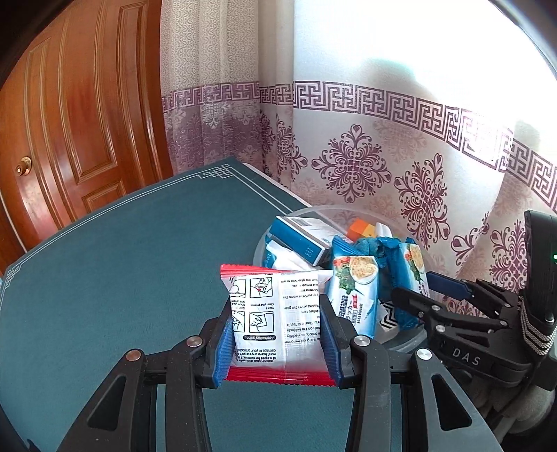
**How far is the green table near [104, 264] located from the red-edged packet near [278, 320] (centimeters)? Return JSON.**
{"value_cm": 32}

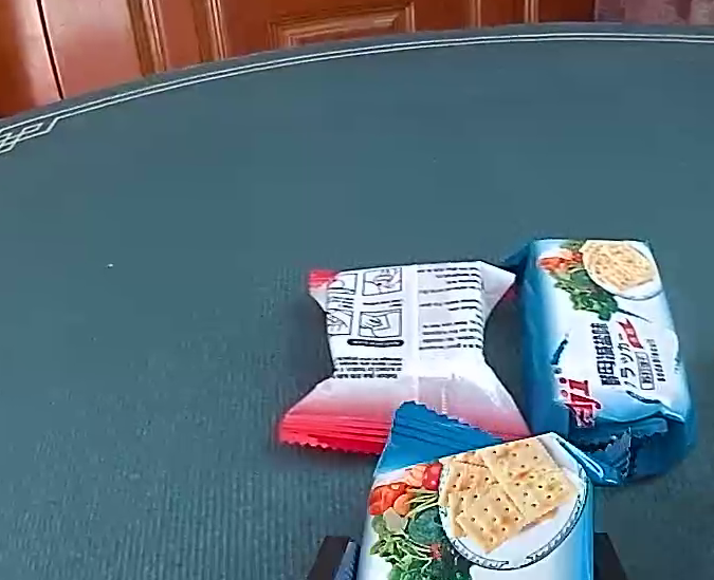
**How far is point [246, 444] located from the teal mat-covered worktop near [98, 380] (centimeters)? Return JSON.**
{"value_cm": 7}

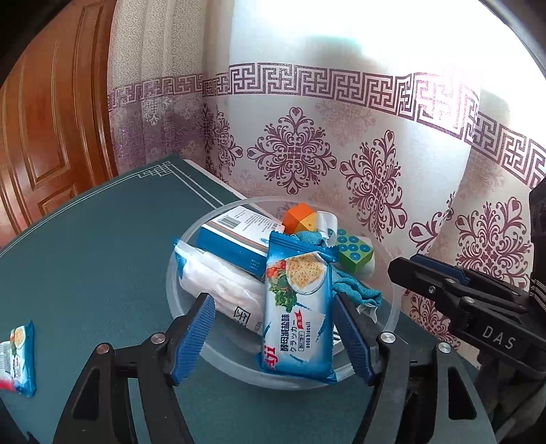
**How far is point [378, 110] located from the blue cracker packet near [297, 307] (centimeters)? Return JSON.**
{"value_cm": 24}

